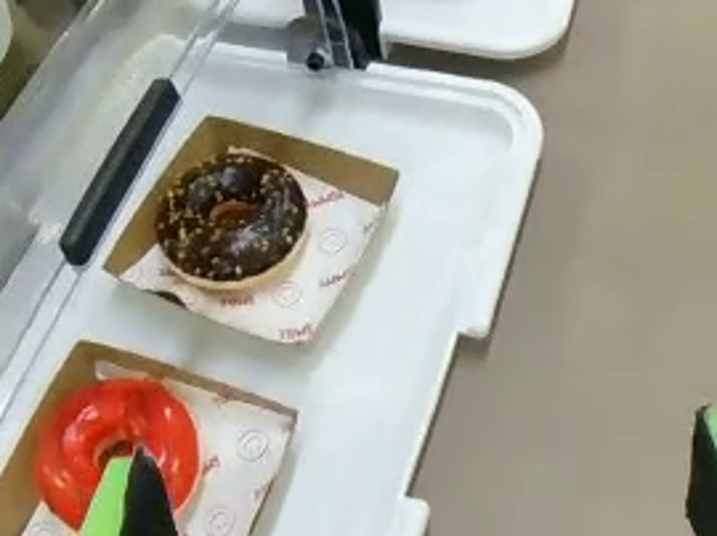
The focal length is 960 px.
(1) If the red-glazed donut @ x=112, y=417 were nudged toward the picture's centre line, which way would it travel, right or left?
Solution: right
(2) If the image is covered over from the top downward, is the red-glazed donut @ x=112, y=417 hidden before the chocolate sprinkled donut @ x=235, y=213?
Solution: no
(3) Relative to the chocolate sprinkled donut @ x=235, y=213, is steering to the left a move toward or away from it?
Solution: toward
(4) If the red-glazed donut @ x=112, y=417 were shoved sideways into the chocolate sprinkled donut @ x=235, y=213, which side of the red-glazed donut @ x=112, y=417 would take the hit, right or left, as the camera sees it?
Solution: right
